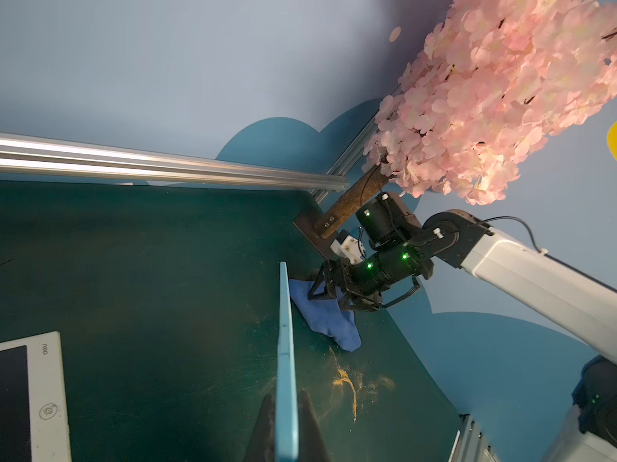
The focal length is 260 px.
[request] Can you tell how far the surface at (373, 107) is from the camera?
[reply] 645 mm.
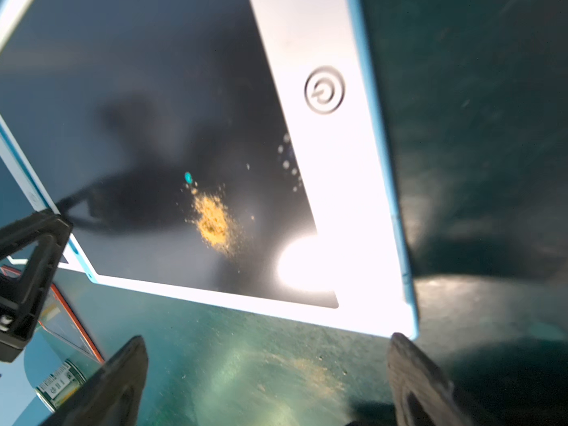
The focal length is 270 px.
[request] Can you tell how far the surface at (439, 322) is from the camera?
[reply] 111 mm.
